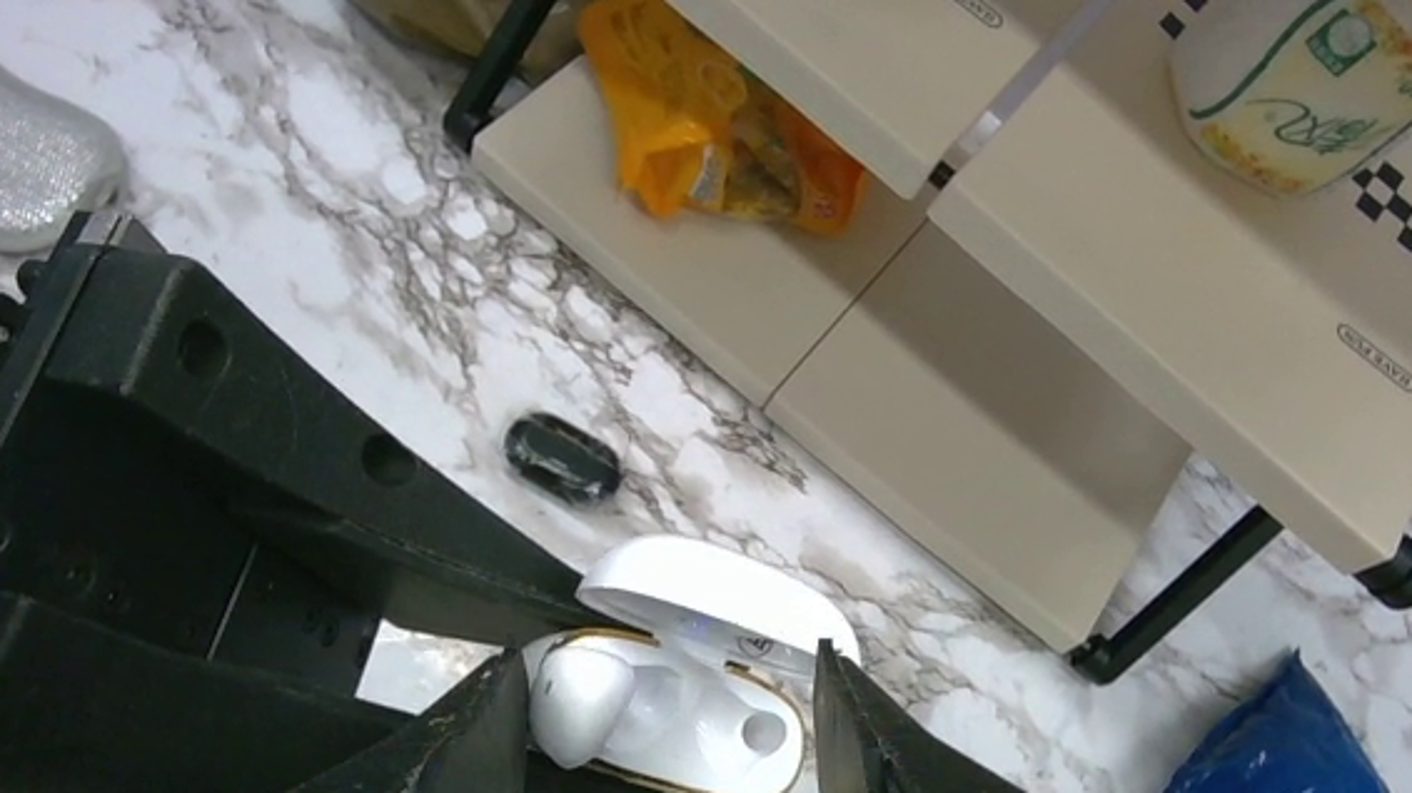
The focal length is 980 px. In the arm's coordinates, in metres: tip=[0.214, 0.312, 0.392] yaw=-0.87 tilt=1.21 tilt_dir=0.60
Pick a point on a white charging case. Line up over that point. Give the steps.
White charging case: at (704, 736)
Going straight down, the gripper lands at: (651, 690)
Error right in the image ≈ 0.012 m
Error up in the image ≈ -0.006 m
Image right, in the arm's axes = (cos(yaw), sin(yaw)) = (cos(-0.87), sin(-0.87)) = (0.645, -0.764)
Image up, in the arm's axes = (-sin(yaw), cos(yaw)) = (0.764, 0.645)
Move = error right × image right + error up × image up = 0.012 × (0.645, -0.764) + (-0.006) × (0.764, 0.645) = (0.003, -0.013) m
New position = tip + move = (0.214, 0.312) + (0.003, -0.013) = (0.217, 0.299) m
Distance to move = √(0.003² + (-0.013)²) = 0.013 m
Lined up before the move (within 0.02 m)? 0.013 < 0.02, so yes
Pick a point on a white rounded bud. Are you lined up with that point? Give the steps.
White rounded bud: at (575, 696)
Going straight down, the gripper lands at: (651, 690)
Error right in the image ≈ -0.013 m
Error up in the image ≈ -0.002 m
Image right, in the arm's axes = (cos(yaw), sin(yaw)) = (cos(-0.87), sin(-0.87)) = (0.645, -0.764)
Image up, in the arm's axes = (-sin(yaw), cos(yaw)) = (0.764, 0.645)
Move = error right × image right + error up × image up = -0.013 × (0.645, -0.764) + (-0.002) × (0.764, 0.645) = (-0.010, 0.009) m
New position = tip + move = (0.214, 0.312) + (-0.010, 0.009) = (0.204, 0.321) m
Distance to move = √((-0.010)² + 0.009²) = 0.013 m
Lined up (within 0.02 m)? 0.013 < 0.02, so yes
